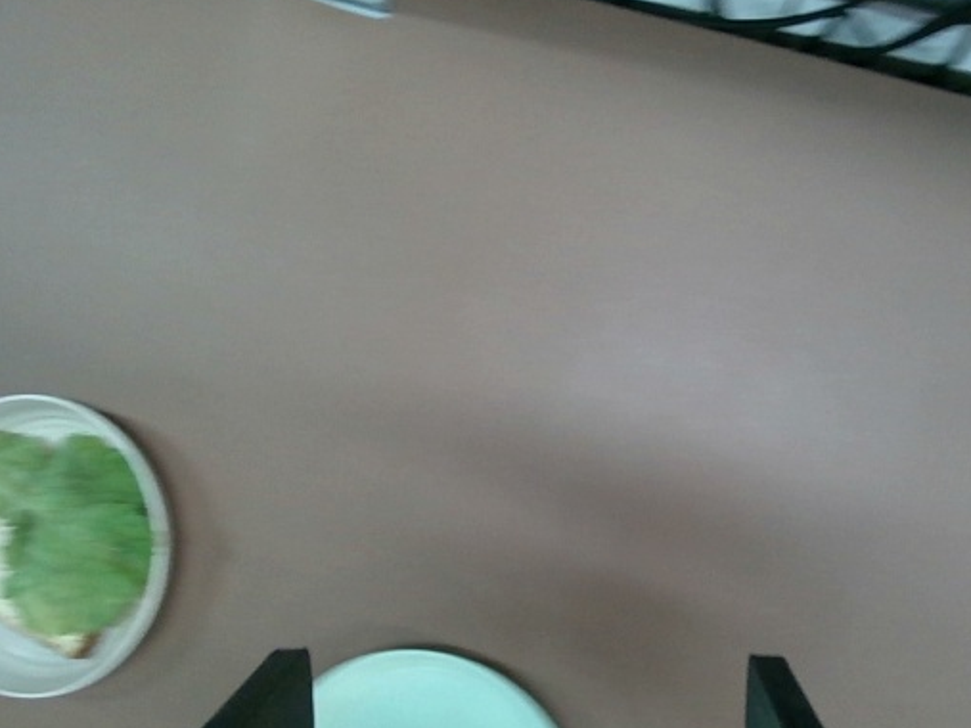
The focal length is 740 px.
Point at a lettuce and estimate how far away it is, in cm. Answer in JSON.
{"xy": [67, 497], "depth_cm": 49.8}
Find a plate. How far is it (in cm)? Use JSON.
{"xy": [8, 663], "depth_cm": 49.7}
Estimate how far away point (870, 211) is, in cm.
43.4
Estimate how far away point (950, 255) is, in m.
0.427
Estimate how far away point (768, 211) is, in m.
0.444
